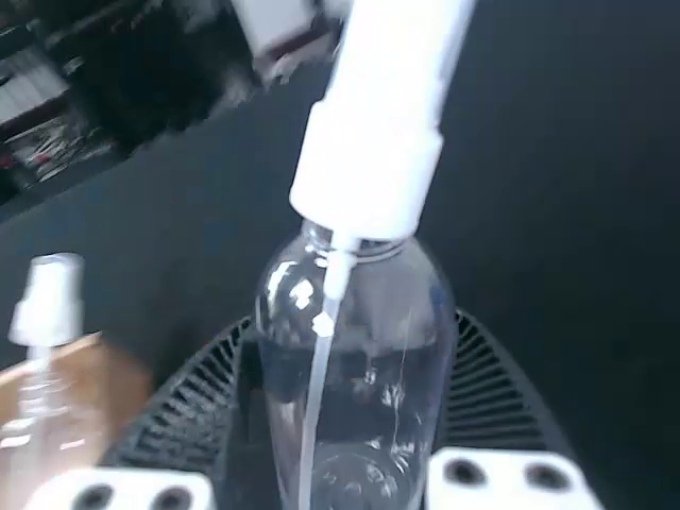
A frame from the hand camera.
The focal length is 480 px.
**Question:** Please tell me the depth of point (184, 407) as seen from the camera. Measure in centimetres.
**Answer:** 9.4

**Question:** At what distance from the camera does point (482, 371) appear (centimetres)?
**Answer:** 10.4

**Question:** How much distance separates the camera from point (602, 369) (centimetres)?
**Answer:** 20.5

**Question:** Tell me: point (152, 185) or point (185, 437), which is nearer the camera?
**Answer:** point (185, 437)

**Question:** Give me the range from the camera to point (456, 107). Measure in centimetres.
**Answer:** 30.5

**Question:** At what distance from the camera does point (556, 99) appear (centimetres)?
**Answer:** 28.8

